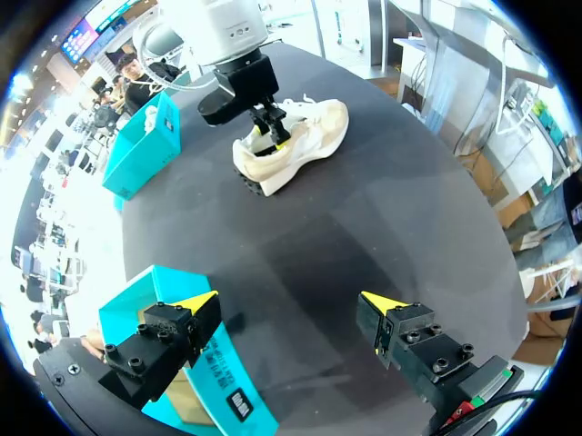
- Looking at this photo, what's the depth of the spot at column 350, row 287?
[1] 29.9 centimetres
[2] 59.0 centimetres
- [1] 29.9 centimetres
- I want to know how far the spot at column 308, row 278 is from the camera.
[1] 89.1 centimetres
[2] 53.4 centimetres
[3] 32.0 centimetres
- [3] 32.0 centimetres
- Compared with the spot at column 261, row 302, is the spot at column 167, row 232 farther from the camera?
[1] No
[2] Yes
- [2] Yes
